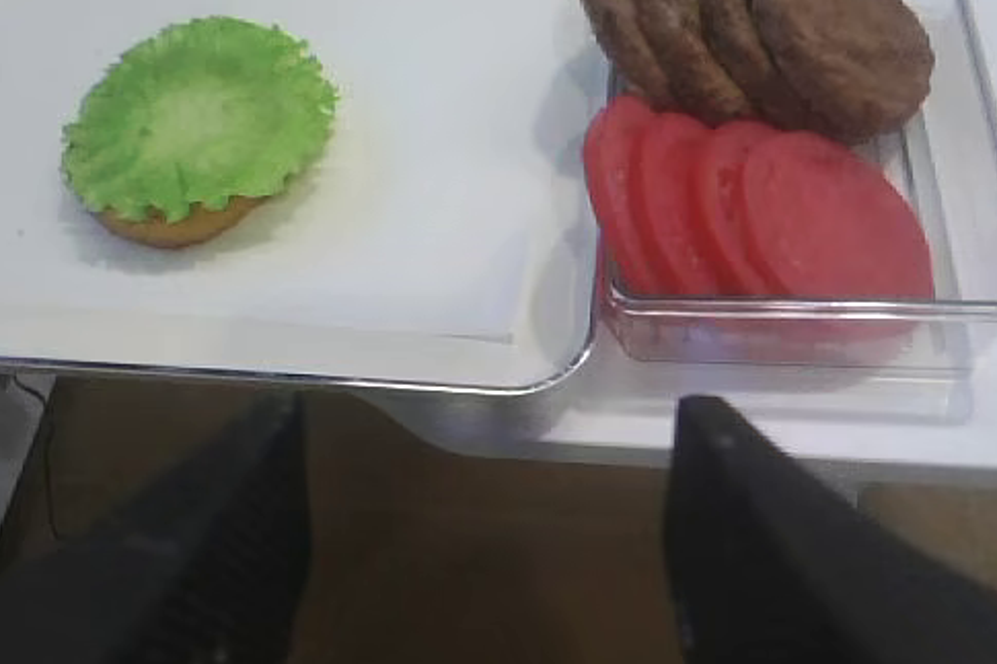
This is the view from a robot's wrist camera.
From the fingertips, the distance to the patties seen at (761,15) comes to 29 cm.
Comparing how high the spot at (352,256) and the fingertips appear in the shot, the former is higher.
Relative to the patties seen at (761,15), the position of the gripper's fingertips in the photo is lower.
